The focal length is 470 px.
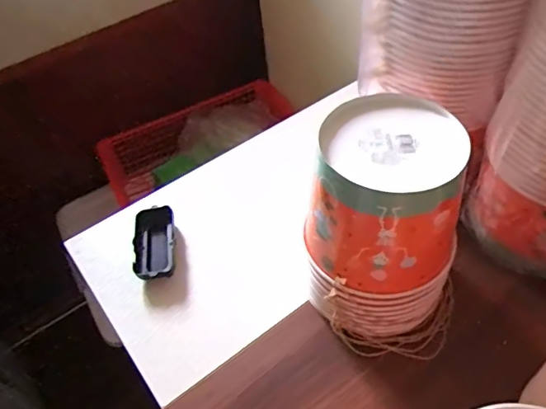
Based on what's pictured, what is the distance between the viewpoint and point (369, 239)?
16.50 inches

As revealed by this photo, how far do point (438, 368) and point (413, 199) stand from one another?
224 millimetres

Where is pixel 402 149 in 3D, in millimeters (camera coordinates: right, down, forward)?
(117, -50, 427)

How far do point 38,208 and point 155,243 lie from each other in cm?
63.4

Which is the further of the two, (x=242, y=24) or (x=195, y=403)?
(x=242, y=24)

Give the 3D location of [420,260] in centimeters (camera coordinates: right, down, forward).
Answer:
(13.7, 5.2, 43.9)

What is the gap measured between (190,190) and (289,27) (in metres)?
0.729

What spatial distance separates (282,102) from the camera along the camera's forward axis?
1255mm

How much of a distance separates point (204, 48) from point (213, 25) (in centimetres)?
5.9

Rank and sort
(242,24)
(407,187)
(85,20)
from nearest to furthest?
1. (407,187)
2. (85,20)
3. (242,24)

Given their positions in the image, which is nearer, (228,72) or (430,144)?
(430,144)

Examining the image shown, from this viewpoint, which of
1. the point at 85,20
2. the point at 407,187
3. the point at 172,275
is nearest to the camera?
the point at 407,187

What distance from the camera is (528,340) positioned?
1.886 feet

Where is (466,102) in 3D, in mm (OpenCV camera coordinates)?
(213, -112, 520)

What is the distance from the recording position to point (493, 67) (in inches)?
19.18

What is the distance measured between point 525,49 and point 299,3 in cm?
89.8

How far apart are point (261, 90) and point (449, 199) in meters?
0.884

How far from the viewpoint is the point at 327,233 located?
1.458ft

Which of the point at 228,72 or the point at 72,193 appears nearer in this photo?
the point at 72,193

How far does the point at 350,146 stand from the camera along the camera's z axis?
0.430 metres

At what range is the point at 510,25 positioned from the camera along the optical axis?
0.453 meters

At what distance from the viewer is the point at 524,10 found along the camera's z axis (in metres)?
0.442

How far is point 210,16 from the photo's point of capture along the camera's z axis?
1.152 m
